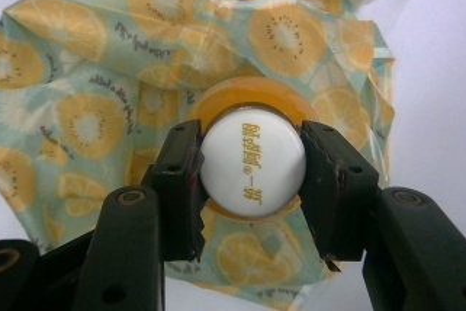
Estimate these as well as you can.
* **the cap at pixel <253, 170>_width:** 30 mm
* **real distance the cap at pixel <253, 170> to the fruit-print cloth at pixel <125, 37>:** 137 mm
